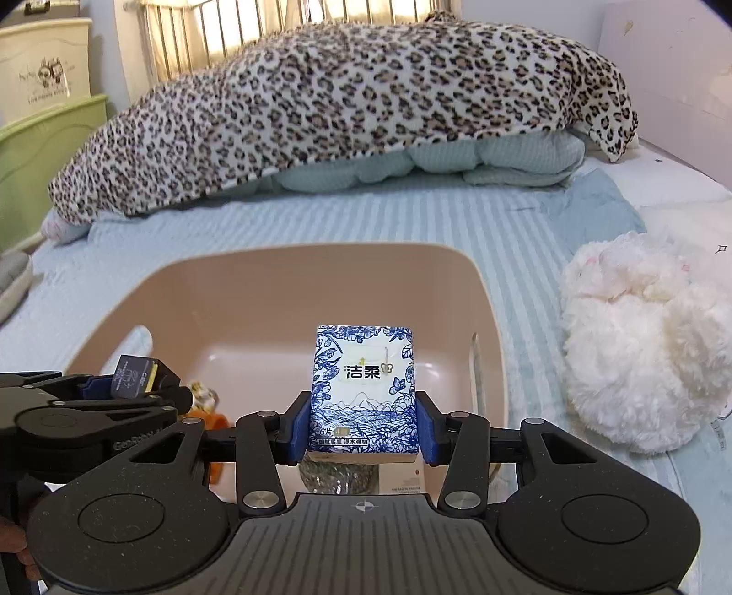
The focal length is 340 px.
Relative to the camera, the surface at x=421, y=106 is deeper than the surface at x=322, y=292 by 23.6cm.
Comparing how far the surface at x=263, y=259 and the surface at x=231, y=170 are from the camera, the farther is the surface at x=231, y=170.
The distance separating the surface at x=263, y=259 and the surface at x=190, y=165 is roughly 55.2cm.
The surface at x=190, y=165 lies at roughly 63.4cm from the camera.
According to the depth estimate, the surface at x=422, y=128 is 54.9cm from the camera.
